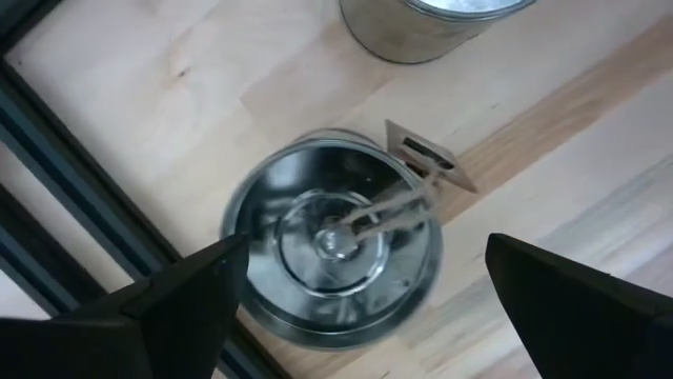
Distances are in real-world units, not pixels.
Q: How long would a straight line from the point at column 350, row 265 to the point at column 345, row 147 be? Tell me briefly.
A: Looks like 4.2 centimeters.
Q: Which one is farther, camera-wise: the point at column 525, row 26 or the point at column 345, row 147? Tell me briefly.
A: The point at column 525, row 26.
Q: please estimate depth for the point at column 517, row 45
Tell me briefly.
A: Roughly 18.5 centimeters.
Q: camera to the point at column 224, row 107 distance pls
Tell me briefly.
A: Estimated at 19.0 centimeters.
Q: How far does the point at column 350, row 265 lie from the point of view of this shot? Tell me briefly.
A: Somewhere near 12.2 centimeters.
